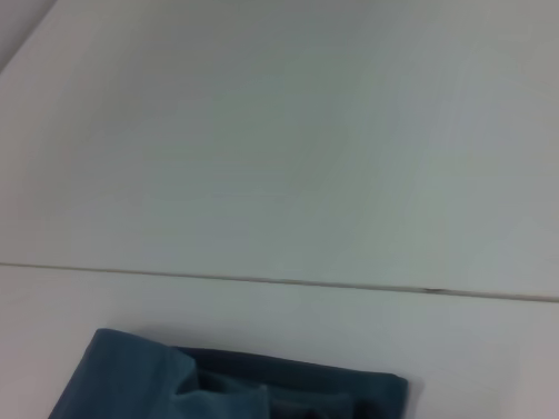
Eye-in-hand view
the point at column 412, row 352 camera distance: 42.6 cm
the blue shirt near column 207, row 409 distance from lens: 45.2 cm
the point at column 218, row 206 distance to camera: 60.2 cm
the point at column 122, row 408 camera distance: 48.3 cm
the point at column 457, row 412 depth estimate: 38.9 cm
